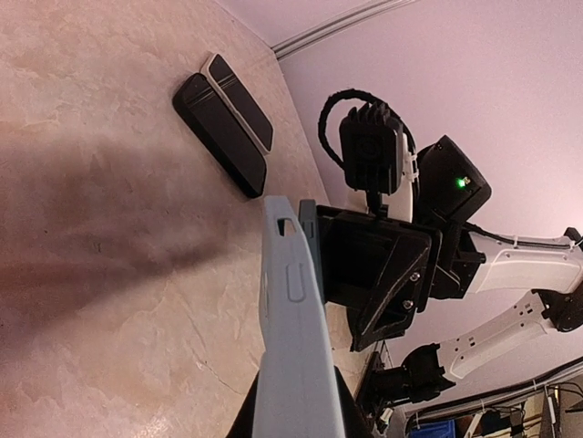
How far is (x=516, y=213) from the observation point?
23.44 inches

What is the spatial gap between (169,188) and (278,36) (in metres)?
0.627

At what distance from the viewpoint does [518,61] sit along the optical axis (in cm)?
55.8

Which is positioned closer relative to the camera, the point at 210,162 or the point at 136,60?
the point at 136,60

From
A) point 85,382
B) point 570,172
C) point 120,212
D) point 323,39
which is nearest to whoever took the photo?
point 85,382

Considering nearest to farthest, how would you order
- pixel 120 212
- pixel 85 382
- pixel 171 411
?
pixel 85 382 < pixel 171 411 < pixel 120 212

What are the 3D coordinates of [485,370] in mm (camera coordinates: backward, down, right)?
(-639, 372, 477)

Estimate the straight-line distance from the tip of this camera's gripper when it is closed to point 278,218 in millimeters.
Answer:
57

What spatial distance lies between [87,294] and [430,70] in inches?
29.92

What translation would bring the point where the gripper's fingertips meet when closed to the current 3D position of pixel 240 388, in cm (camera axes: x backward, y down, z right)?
(-14.6, 8.9, -4.5)

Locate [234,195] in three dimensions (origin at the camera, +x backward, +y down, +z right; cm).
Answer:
(-34.0, -2.5, -6.2)

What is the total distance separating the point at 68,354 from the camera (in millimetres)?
129

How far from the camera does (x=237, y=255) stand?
308 mm

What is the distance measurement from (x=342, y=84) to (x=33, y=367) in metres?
0.772

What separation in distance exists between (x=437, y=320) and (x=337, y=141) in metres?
0.481

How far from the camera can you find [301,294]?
0.071 meters

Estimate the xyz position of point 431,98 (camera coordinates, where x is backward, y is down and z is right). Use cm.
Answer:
(-65.0, -27.5, 31.5)

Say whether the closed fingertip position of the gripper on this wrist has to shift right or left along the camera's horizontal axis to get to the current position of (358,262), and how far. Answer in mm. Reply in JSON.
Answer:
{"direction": "right", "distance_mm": 43}

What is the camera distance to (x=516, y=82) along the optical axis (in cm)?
56.7

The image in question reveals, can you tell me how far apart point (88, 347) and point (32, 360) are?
3.6cm

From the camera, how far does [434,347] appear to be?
0.506 meters

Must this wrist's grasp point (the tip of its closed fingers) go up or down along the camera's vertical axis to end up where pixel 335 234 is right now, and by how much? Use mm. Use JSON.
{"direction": "up", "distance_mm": 41}

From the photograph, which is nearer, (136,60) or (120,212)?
(120,212)

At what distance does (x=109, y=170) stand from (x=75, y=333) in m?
0.111

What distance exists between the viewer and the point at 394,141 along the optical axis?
171 millimetres

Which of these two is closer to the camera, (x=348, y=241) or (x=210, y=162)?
(x=348, y=241)

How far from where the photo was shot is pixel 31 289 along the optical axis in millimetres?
122
